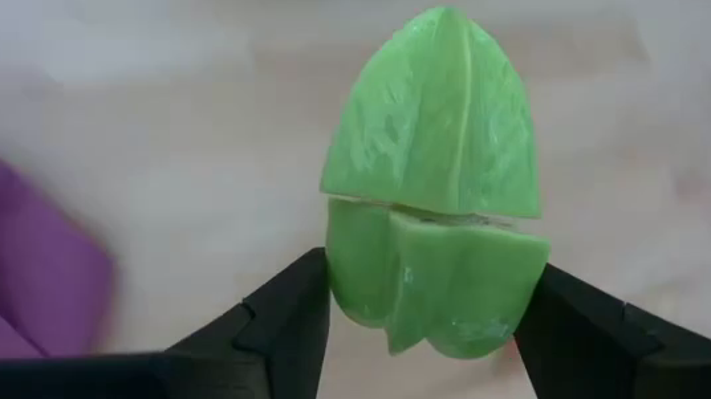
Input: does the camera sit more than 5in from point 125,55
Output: Yes
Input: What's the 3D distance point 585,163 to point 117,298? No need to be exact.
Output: 26cm
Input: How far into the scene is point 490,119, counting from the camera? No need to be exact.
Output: 9cm
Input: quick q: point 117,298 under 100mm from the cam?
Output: No
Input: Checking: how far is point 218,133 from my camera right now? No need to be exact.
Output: 21cm
